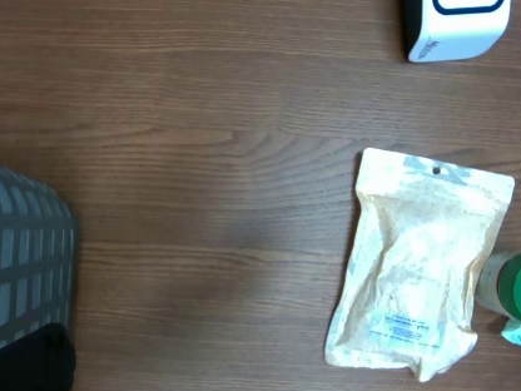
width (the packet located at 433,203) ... 13.0 centimeters
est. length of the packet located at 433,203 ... 21.7 centimeters
